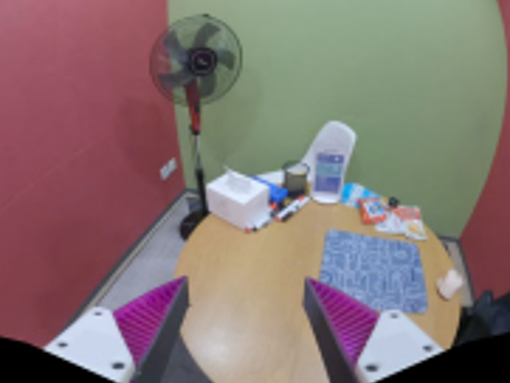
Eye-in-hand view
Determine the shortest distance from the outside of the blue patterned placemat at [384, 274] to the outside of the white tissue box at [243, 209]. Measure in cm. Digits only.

18.3

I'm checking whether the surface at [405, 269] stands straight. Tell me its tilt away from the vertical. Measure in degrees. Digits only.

90

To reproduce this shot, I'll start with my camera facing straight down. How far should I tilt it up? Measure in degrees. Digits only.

56

